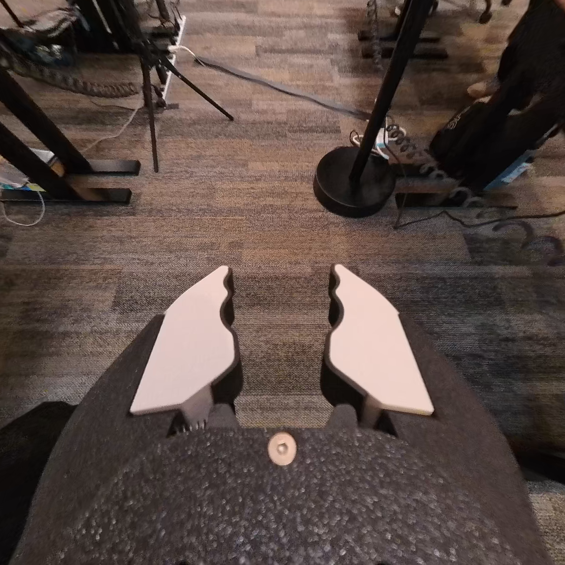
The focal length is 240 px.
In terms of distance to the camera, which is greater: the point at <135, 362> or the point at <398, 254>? the point at <398, 254>
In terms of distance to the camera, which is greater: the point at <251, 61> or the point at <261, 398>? the point at <251, 61>
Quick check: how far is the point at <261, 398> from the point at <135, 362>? roughly 0.847 meters
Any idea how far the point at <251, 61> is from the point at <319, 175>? roughly 1.112 meters
